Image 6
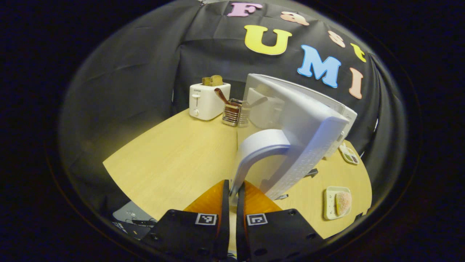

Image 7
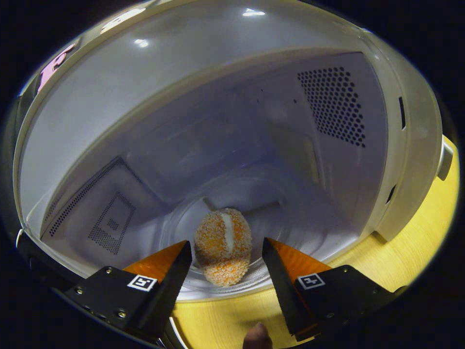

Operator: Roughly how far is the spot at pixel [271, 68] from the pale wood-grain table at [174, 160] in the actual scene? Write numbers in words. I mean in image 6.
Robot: eight hundred fifty-five millimetres
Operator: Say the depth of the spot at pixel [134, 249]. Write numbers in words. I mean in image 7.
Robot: one hundred seventy-one millimetres
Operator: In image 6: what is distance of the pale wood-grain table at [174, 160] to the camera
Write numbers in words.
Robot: three hundred three millimetres
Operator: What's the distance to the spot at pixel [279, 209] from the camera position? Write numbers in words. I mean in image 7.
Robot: one hundred ninety-one millimetres
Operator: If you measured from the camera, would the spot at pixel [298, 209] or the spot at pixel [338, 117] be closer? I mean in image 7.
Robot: the spot at pixel [338, 117]
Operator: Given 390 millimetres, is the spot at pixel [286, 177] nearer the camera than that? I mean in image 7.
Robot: yes
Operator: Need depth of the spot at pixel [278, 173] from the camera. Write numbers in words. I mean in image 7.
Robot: two hundred forty-three millimetres
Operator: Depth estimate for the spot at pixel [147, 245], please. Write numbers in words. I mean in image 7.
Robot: one hundred ninety-two millimetres
